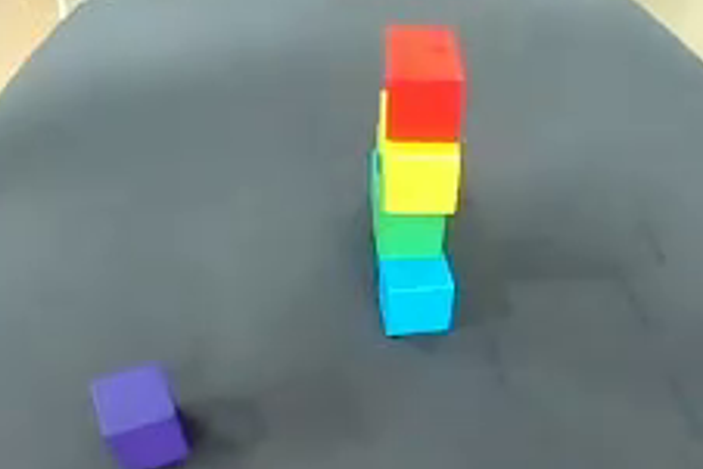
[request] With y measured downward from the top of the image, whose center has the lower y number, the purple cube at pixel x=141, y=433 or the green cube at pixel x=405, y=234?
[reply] the green cube
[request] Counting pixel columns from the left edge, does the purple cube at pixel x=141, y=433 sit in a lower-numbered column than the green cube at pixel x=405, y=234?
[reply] yes
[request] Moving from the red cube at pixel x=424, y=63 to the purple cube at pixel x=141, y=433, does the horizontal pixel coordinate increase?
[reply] no
